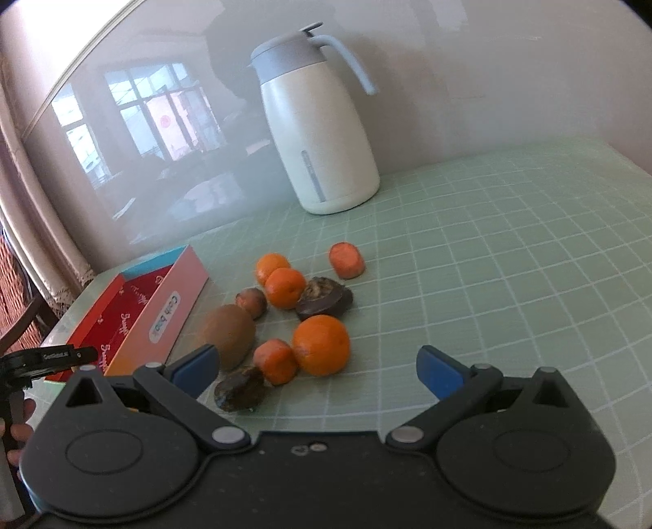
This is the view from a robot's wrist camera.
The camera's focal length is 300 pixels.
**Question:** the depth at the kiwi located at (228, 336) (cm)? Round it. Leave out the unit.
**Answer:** 23

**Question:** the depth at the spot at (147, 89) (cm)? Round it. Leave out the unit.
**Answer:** 44

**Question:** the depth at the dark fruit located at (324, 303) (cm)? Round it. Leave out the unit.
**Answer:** 24

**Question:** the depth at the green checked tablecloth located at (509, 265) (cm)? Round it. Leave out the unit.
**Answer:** 22

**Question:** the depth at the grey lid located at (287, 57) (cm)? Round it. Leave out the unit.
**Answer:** 30

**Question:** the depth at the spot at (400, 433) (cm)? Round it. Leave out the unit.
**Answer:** 6

